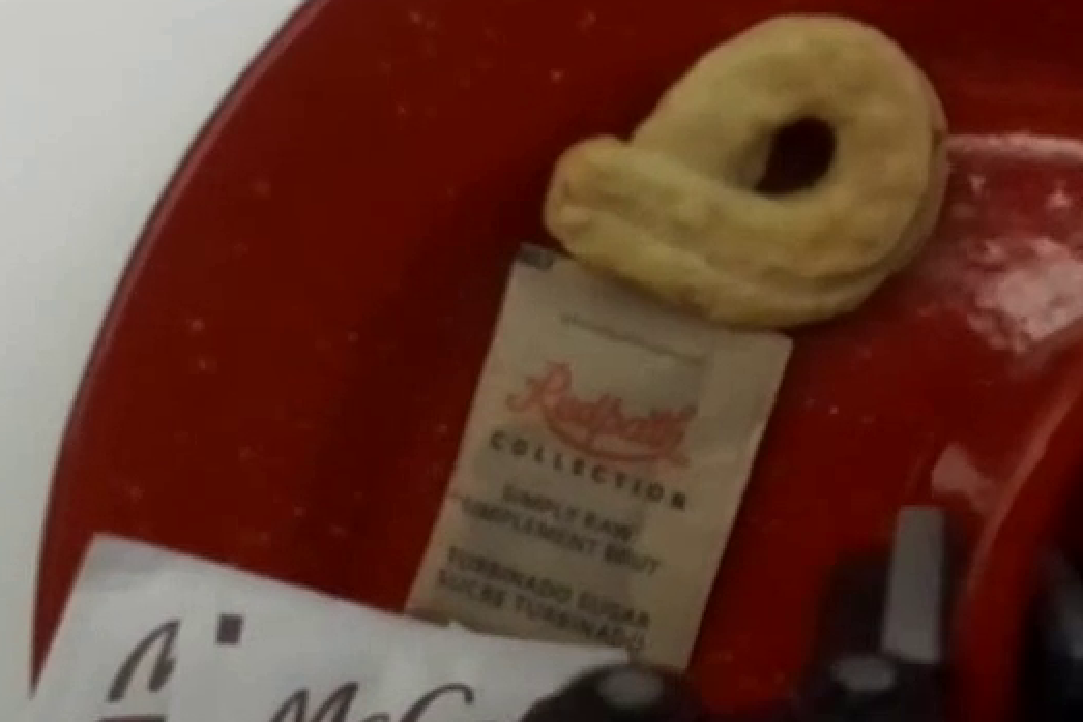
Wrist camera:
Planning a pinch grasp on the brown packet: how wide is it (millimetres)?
41mm.
